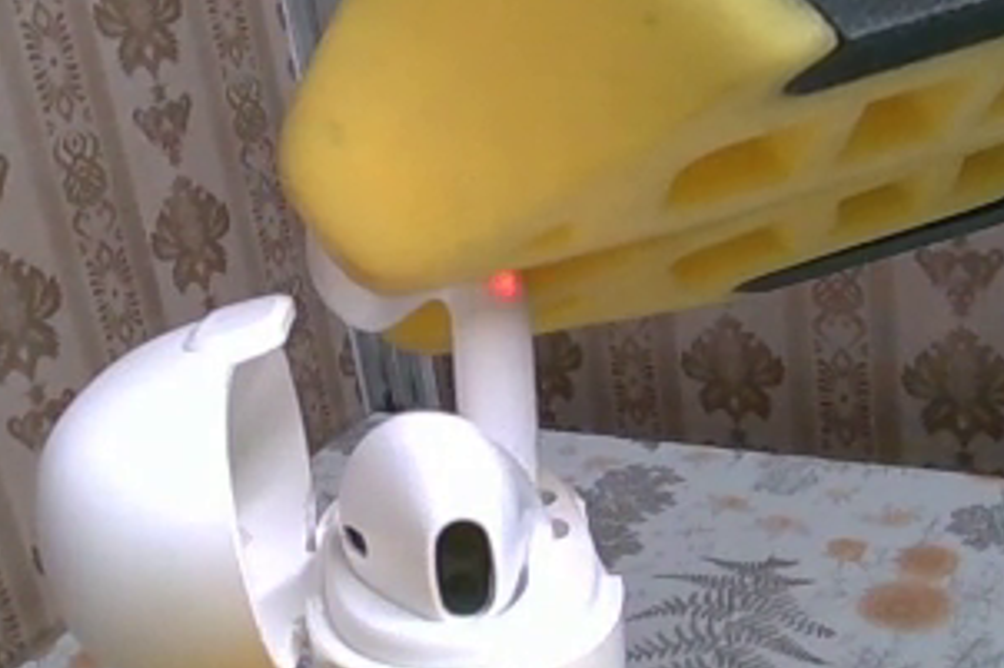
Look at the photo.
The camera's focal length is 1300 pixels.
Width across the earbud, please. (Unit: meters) 0.012 meters.
